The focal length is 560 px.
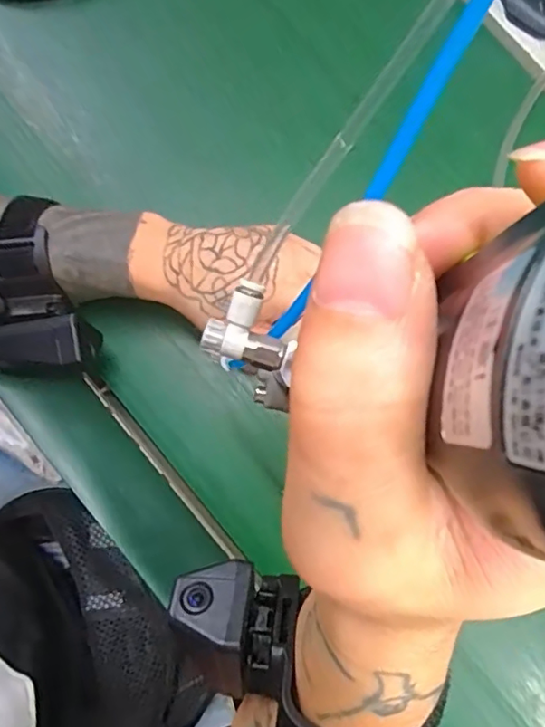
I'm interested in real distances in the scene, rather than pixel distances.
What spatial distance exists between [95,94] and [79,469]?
0.428m

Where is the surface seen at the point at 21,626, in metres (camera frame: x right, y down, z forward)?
(-0.140, 0.150, 0.328)

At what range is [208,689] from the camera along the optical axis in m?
0.465

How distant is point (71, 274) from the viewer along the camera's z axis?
1.132 ft

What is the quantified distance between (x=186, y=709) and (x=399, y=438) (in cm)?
47.2

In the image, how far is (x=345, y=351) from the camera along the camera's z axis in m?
0.077

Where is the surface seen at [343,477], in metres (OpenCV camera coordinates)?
(0.011, 0.017, 0.080)

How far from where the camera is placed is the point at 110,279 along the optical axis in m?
0.346

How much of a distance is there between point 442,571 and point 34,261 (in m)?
0.302

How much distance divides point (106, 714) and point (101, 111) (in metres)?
0.581

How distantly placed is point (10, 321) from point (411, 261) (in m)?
0.328

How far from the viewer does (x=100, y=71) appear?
22.60 inches

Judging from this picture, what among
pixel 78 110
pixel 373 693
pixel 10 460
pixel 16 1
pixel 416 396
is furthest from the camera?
pixel 78 110

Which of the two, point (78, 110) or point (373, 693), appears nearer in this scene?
point (373, 693)

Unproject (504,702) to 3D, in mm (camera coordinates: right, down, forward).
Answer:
(152, 221, 349)

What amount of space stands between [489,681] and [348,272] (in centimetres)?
37.7

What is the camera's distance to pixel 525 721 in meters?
0.342

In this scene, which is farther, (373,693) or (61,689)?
(61,689)

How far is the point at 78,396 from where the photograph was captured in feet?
1.255

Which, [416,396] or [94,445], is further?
[94,445]

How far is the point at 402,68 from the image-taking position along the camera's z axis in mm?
134

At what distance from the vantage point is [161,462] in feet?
1.261

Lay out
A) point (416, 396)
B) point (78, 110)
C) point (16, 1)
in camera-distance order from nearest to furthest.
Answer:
point (416, 396), point (16, 1), point (78, 110)
